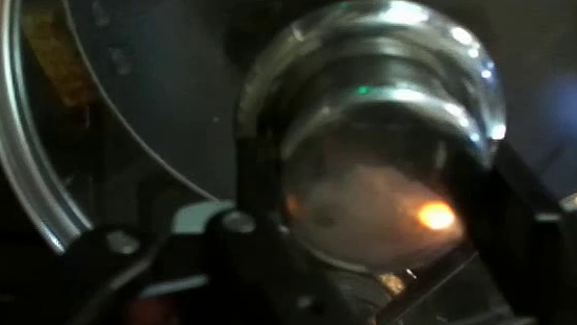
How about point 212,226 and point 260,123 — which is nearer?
point 212,226

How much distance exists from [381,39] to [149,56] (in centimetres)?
6.6

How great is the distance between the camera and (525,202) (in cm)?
14.2

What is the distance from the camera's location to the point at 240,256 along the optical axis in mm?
115

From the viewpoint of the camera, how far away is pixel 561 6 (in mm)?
188

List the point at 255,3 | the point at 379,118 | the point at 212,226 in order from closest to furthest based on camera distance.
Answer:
the point at 212,226, the point at 379,118, the point at 255,3

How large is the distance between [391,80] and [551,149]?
0.074 meters

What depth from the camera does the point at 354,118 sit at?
14.8 cm

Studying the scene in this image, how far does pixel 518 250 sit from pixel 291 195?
0.044 meters

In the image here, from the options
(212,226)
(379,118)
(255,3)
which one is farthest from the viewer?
(255,3)

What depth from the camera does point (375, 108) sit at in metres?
0.147

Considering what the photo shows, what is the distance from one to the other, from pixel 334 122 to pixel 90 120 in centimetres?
8.3

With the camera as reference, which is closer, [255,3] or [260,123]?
[260,123]

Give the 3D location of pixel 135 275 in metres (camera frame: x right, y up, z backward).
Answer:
(-0.022, -0.017, -0.112)

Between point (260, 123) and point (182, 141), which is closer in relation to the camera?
point (260, 123)

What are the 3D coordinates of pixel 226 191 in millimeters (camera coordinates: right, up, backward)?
(-18, -8, -216)

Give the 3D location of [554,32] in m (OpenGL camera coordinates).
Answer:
(0.065, 0.032, -0.191)

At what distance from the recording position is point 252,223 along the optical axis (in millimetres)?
127

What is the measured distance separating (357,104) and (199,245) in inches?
1.68

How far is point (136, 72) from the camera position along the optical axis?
19.7 centimetres

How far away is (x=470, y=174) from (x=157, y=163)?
3.60 inches

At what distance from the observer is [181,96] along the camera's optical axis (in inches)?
7.93

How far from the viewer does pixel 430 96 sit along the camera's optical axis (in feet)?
0.493
